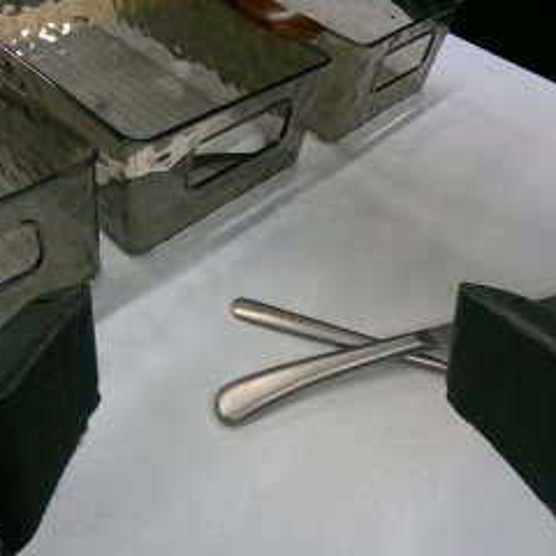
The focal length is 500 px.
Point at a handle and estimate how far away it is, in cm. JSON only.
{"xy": [269, 385], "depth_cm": 23.8}
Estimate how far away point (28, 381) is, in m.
0.072
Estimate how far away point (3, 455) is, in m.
0.066
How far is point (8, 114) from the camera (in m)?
0.260
